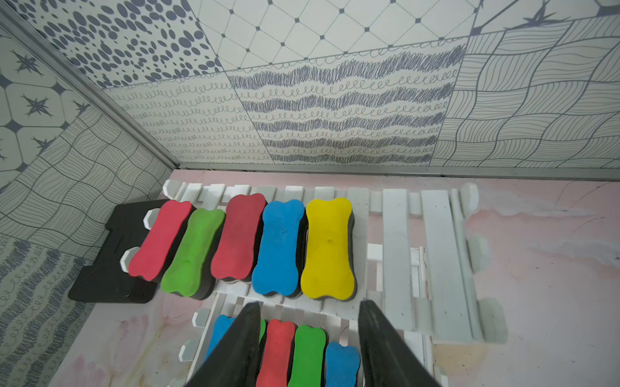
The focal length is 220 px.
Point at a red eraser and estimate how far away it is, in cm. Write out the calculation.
Location: (233, 261)
Opposite edges: (229, 278), (248, 196)
Size in the image = √((248 - 229)² + (278 - 196)²) = 84 px
Physical size ≈ 6.8 cm
Depth = focal length × physical size / size in the image = 220 × 6.8 / 84 = 17.8 cm
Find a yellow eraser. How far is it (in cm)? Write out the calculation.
Location: (328, 277)
Opposite edges: (328, 201), (328, 296)
Size in the image = 296 - 201 = 95 px
Physical size ≈ 6.6 cm
Depth = focal length × physical size / size in the image = 220 × 6.6 / 95 = 15.3 cm
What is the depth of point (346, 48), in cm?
34.8
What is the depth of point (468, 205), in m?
0.158
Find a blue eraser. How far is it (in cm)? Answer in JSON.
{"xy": [278, 268], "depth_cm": 15.9}
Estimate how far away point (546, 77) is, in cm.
32.2
